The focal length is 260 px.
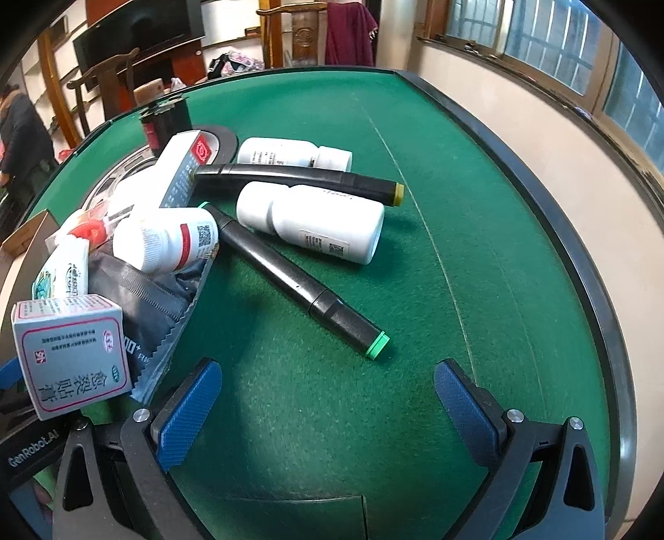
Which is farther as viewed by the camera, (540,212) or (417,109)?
(417,109)

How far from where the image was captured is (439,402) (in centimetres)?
10.4

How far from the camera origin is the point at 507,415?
0.06m

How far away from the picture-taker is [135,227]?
8.7 centimetres

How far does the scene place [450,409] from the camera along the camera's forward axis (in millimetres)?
87

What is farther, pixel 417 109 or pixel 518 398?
pixel 417 109

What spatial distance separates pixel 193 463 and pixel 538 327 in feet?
0.69

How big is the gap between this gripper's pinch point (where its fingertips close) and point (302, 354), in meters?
0.02

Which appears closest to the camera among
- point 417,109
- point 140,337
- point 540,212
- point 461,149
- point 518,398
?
point 140,337

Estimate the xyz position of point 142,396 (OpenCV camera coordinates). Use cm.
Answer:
(-7.8, 4.6, 7.9)

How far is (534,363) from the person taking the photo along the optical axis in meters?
0.11

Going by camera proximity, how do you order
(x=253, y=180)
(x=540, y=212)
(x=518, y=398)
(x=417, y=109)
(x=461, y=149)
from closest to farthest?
(x=518, y=398)
(x=253, y=180)
(x=540, y=212)
(x=461, y=149)
(x=417, y=109)

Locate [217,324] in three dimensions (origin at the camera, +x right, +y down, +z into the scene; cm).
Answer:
(-5.8, 1.9, 12.4)

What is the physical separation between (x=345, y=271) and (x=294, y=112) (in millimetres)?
248

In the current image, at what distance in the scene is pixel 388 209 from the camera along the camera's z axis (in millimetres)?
168

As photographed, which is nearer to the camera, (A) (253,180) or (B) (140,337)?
(B) (140,337)

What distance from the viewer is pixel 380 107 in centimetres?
27.7

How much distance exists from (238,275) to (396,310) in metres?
0.09

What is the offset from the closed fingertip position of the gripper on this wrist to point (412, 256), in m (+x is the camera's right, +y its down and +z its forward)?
(0.050, -0.055, 0.018)

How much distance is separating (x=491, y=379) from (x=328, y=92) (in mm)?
410

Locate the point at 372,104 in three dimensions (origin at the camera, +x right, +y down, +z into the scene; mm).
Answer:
(61, -253, 283)

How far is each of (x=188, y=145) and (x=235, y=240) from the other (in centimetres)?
9.3

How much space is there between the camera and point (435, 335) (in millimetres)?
122

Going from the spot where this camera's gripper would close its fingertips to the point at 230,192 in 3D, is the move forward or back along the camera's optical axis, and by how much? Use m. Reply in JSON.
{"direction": "forward", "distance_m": 0.044}

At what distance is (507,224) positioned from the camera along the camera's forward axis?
0.17m

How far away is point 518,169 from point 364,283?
24.6 centimetres

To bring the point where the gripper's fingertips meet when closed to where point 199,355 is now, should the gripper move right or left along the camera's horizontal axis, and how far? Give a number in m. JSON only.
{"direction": "left", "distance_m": 0.066}
